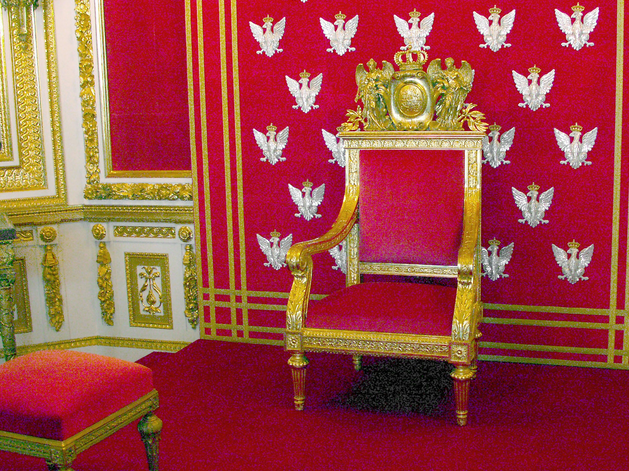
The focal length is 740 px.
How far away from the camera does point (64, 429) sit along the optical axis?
198 cm

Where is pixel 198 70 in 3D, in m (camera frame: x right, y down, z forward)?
(-0.60, -0.86, 3.95)

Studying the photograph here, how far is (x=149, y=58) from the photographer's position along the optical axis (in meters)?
4.08

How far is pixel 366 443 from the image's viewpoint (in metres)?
2.64

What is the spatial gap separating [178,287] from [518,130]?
2.02 meters

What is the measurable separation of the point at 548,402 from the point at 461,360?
551 mm

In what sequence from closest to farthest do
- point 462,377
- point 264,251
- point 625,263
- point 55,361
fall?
point 55,361 < point 462,377 < point 625,263 < point 264,251

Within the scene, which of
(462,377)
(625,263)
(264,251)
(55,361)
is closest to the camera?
(55,361)

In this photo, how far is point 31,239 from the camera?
415 centimetres

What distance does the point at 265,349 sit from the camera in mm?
3901

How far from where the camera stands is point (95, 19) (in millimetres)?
4096

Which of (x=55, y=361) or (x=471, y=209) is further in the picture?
(x=471, y=209)

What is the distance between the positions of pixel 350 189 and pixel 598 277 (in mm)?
1213

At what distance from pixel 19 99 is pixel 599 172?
9.90ft

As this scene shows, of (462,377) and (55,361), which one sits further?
(462,377)

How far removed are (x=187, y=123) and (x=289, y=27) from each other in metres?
0.79

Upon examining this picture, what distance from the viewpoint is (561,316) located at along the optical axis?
3416mm

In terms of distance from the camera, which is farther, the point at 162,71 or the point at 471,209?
the point at 162,71

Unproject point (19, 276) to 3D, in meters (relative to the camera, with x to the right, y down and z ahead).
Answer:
(-1.62, 0.23, 4.16)

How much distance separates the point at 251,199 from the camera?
3931 millimetres

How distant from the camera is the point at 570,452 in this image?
8.26 ft

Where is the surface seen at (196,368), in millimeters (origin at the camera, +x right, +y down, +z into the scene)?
(-570, 647, 3612)

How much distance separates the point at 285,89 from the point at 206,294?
1.19 metres
